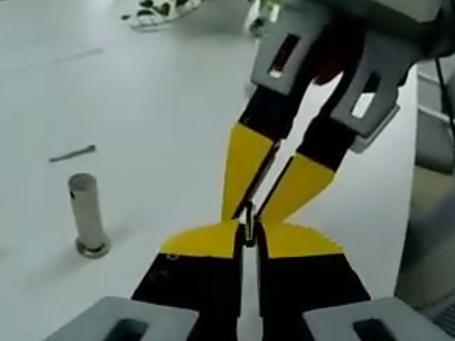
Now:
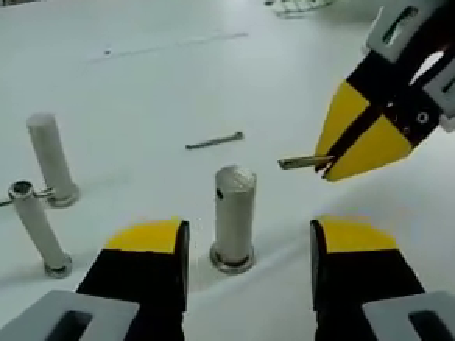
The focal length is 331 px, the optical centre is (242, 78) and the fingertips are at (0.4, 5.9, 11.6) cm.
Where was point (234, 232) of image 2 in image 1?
[91, 224]
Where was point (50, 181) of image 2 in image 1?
out of view
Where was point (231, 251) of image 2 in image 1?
[91, 240]
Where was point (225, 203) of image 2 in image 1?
[78, 201]
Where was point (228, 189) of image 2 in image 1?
[76, 191]
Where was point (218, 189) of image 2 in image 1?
[71, 191]
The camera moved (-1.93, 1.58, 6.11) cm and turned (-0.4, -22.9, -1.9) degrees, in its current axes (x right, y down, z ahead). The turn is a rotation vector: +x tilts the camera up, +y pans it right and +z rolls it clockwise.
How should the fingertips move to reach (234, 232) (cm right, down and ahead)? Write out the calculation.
Match in image 1: (91, 224)
Lens distortion: too large to triangulate
Depth ≈ 15.3 cm
Right of the camera ≈ -0.4 cm
Down from the camera ≈ 7.7 cm
Offset = (right, down, depth) - fingertips = (-0.4, 7.7, 15.3) - (0.4, 5.9, 11.6) = (-0.8, 1.8, 3.7) cm
Is that point where the fingertips would close? no
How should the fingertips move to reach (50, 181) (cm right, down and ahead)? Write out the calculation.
Match in image 1: out of view, so can't triangulate
Depth ≈ 18.4 cm
Right of the camera ≈ -12.6 cm
Down from the camera ≈ 6.8 cm
Offset = (right, down, depth) - fingertips = (-12.6, 6.8, 18.4) - (0.4, 5.9, 11.6) = (-13.0, 0.9, 6.8) cm
Is that point where the fingertips would close? no
